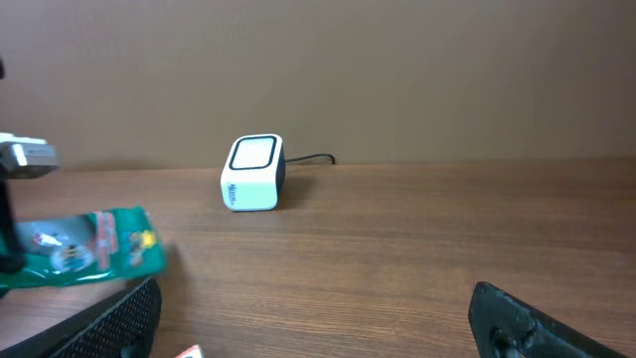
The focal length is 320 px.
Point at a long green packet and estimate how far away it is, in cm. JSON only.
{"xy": [91, 248], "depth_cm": 31.9}
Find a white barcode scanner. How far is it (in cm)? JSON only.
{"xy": [252, 177], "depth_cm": 49.5}
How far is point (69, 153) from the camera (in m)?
0.775
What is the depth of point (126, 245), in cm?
34.6
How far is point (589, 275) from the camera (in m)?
0.322
